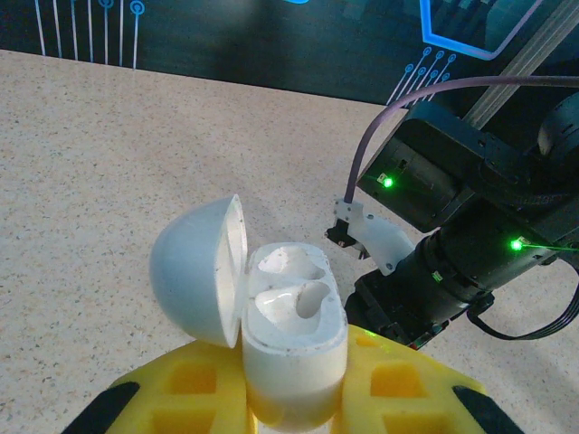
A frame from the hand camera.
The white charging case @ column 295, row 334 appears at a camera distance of 6.2 centimetres.
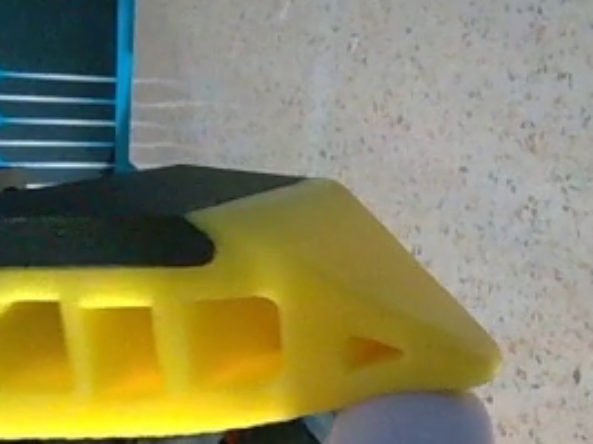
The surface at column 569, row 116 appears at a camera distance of 26.4 centimetres.
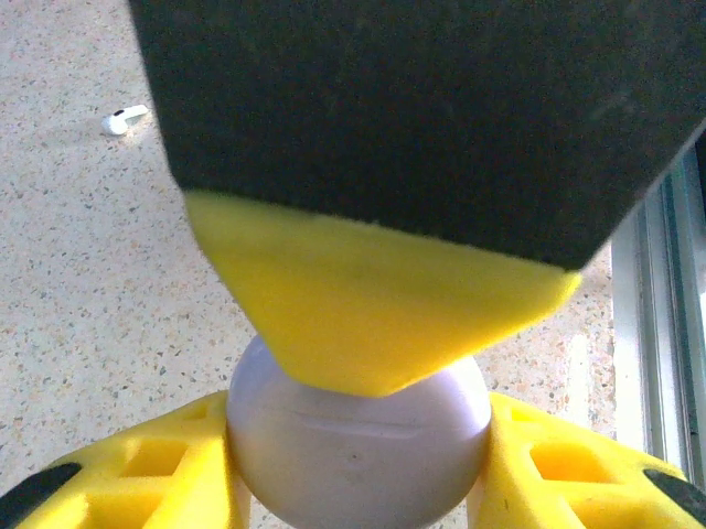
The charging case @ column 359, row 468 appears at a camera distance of 7.0 centimetres.
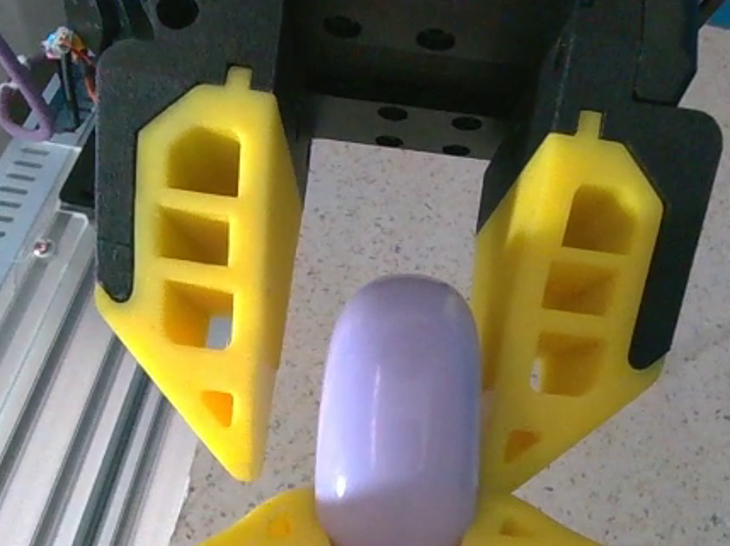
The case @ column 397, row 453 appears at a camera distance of 7.5 centimetres.
